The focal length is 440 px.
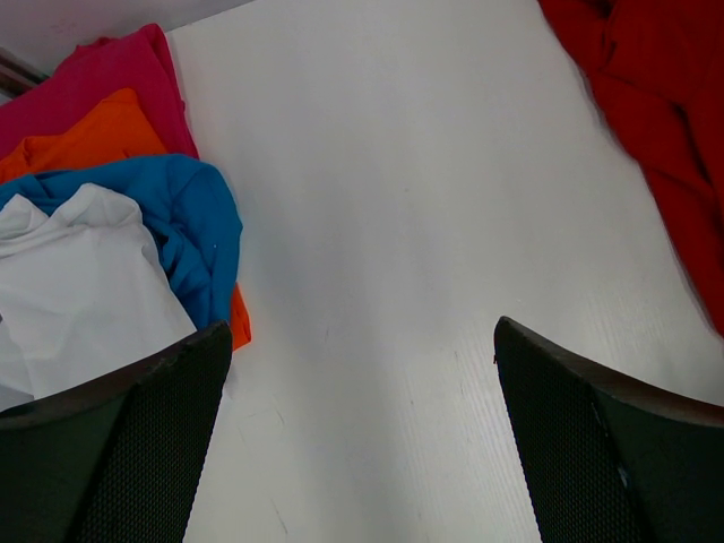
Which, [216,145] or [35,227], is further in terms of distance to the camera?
[216,145]

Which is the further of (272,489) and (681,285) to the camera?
(272,489)

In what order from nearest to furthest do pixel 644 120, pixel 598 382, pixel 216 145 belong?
pixel 598 382 → pixel 644 120 → pixel 216 145

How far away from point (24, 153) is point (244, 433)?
1.067ft

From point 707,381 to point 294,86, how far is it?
442 millimetres

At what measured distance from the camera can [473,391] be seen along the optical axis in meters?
0.383

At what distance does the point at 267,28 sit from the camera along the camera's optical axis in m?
0.426

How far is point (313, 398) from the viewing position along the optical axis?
0.400 m

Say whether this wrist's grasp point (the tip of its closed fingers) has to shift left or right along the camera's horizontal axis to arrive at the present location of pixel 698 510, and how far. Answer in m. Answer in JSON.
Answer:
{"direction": "right", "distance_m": 0.048}

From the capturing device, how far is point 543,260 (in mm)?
381

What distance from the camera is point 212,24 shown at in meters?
0.433

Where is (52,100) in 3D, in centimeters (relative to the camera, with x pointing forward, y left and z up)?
(41.5, 29.7, 16.6)

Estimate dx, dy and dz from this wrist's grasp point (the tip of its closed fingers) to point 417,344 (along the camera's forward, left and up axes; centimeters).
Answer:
(24.2, -4.8, -4.4)

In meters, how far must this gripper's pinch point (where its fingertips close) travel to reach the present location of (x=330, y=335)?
0.257

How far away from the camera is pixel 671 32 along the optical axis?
36.1 cm

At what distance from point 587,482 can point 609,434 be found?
0.049 feet

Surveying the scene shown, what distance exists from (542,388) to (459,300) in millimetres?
282

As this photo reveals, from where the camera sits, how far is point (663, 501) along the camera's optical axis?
66 millimetres

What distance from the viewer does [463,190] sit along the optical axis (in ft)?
1.292

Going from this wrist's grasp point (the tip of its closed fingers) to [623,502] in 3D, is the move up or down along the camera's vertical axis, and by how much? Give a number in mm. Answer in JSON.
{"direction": "down", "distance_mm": 22}

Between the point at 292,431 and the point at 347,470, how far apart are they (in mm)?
60

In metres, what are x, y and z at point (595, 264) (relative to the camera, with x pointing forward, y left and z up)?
(0.375, -0.196, 0.009)

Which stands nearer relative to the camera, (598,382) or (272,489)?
(598,382)

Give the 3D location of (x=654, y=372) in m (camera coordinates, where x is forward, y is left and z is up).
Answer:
(0.363, -0.240, -0.081)

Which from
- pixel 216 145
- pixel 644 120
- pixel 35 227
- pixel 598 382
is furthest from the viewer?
pixel 216 145

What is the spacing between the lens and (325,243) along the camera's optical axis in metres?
0.407

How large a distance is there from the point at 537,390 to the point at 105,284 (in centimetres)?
33.5
